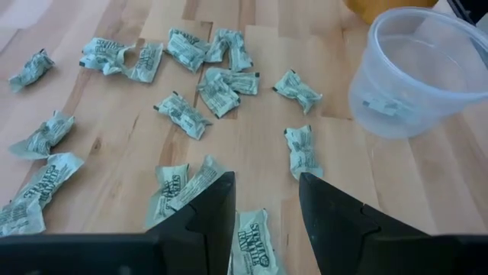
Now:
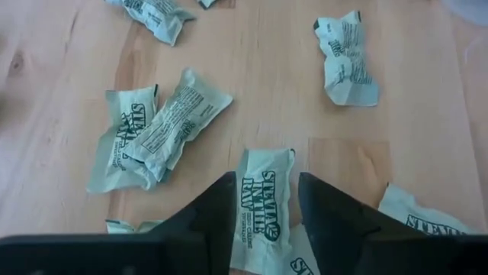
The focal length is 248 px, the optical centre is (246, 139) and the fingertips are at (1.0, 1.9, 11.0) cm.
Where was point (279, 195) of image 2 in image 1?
[263, 237]
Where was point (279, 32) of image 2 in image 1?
[263, 135]
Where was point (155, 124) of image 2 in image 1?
[188, 188]
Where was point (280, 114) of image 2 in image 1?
[263, 185]
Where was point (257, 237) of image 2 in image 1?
[256, 267]
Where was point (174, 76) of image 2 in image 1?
[199, 159]
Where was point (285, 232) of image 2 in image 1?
[272, 259]
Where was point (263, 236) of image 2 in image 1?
[259, 265]
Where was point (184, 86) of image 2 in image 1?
[206, 165]
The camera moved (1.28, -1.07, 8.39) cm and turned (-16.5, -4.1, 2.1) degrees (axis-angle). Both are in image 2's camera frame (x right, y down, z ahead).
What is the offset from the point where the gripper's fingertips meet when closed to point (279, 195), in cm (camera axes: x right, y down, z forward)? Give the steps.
Match in image 1: (263, 237)
Lens distortion: small
With the camera's turn undone = (263, 237) rotated by (16.5, 4.1, -2.1) degrees = (281, 160)
Disparity in y = 160 - 195 = -35 px
Pixels from centre = 160 - 139 = 21 px
Depth = (focal length * move down - pixels from centre * move ahead) / disparity = (248 * (-1.07) - 21 * 8.39) / (-35) = (-265.36 - 176.19) / (-35) = -441.55 / (-35) = 12.6 cm
Right of the camera = (x - centre x) * depth / focal length = (279 - 246) * 12.6 / 248 = 1.7 cm
Down from the camera = (y - centre y) * depth / focal length = (195 - 139) * 12.6 / 248 = 2.8 cm
From the fingertips = (right, down, depth) - fingertips = (1.7, 2.8, 12.6) - (1.0, 1.9, 11.0) = (0.7, 0.9, 1.6) cm
Would the fingertips close on that exact spot? maybe
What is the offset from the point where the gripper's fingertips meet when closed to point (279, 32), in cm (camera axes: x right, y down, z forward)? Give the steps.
Match in image 1: (263, 135)
Lens distortion: small
With the camera's turn undone = (263, 135) rotated by (16.5, 4.1, -2.1) degrees = (281, 60)
Disparity in y = 60 - 32 = 28 px
Pixels from centre = 60 - 139 = -79 px
Depth = (focal length * move down - pixels from centre * move ahead) / disparity = (248 * (-1.07) - (-79) * 8.39) / 28 = (-265.36 - (-662.81)) / 28 = 397.45 / 28 = 14.2 cm
Right of the camera = (x - centre x) * depth / focal length = (279 - 246) * 14.2 / 248 = 1.9 cm
Down from the camera = (y - centre y) * depth / focal length = (32 - 139) * 14.2 / 248 = -6.1 cm
From the fingertips = (right, down, depth) - fingertips = (1.9, -6.1, 14.2) - (1.0, 1.9, 11.0) = (0.9, -8.0, 3.2) cm
Would the fingertips close on that exact spot? no
